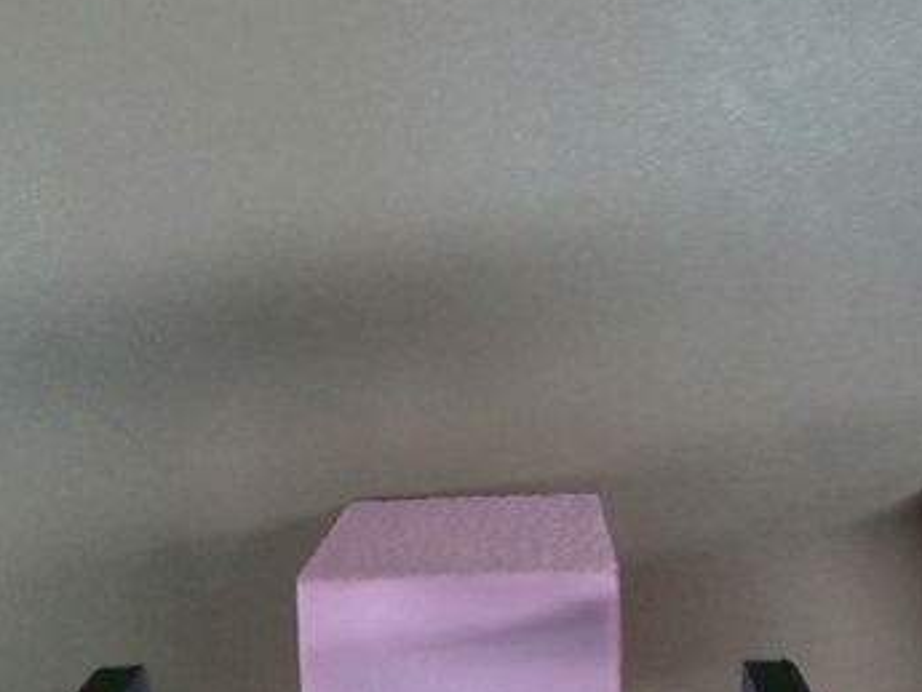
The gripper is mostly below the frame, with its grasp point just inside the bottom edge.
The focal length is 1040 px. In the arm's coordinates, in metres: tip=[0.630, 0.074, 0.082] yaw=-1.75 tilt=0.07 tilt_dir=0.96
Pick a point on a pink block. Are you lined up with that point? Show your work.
Pink block: at (458, 690)
Going straight down, the gripper lands at: (465, 614)
Offset right in the image ~ -0.002 m
Offset up in the image ~ -0.014 m
Image right, in the arm's axes = (cos(yaw), sin(yaw)) = (cos(-1.75), sin(-1.75)) = (-0.178, -0.984)
Image up, in the arm's axes = (-sin(yaw), cos(yaw)) = (0.984, -0.178)
Move = offset right * image right + offset up * image up = -0.002 * (-0.178, -0.984) + (-0.014) * (0.984, -0.178) = (-0.013, 0.004) m
New position = tip + move = (0.630, 0.074) + (-0.013, 0.004) = (0.617, 0.078) m
Distance to move = sqrt((-0.013)**2 + 0.004**2) = 0.014 m
Lined up (within 0.02 m)? 0.014 < 0.02, so yes
